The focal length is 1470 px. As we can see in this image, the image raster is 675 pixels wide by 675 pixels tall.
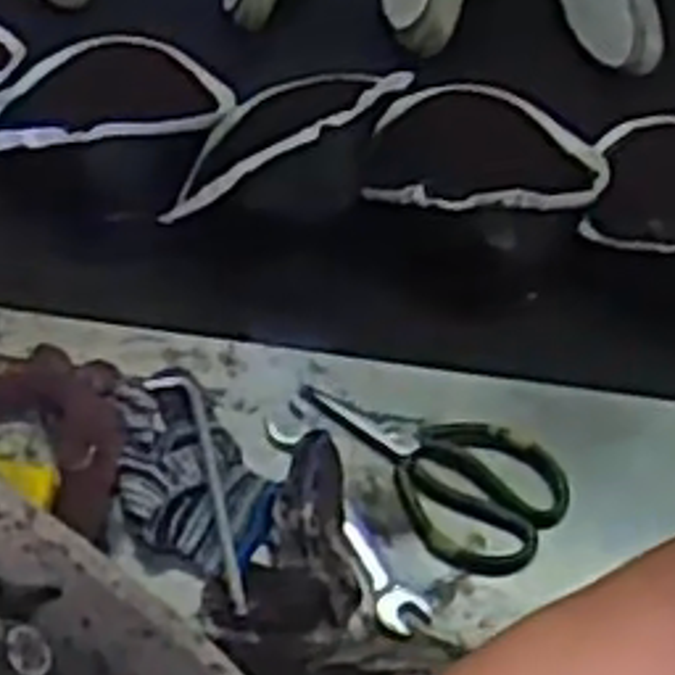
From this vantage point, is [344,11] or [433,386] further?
[344,11]

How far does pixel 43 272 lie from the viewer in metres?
1.05

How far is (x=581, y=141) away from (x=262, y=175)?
279 mm

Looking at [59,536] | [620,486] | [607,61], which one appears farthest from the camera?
[607,61]

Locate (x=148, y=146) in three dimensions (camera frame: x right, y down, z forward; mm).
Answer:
(-138, -140, 1069)

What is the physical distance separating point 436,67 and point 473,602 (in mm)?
465

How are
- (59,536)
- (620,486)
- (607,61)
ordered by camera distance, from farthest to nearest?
(607,61) → (620,486) → (59,536)

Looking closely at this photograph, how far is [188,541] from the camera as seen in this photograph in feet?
3.00

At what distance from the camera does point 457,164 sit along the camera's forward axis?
44.23 inches

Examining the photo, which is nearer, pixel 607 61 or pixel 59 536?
pixel 59 536

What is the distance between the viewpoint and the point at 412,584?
90.4cm

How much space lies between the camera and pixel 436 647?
88.6 centimetres

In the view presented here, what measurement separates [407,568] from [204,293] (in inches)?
9.68

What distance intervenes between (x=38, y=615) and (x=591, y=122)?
23.18 inches

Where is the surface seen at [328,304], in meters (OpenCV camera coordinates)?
(-0.007, -0.023, 1.039)

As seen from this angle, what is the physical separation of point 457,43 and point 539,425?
0.38 m

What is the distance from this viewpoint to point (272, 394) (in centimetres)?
98.4

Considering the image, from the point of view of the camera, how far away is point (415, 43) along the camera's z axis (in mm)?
1189

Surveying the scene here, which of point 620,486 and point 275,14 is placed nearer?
point 620,486

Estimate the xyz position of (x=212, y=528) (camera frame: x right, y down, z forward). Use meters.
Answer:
(-0.078, 0.120, 0.920)

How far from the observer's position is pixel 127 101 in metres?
1.15

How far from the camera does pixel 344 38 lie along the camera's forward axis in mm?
1253

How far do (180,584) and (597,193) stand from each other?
401 mm
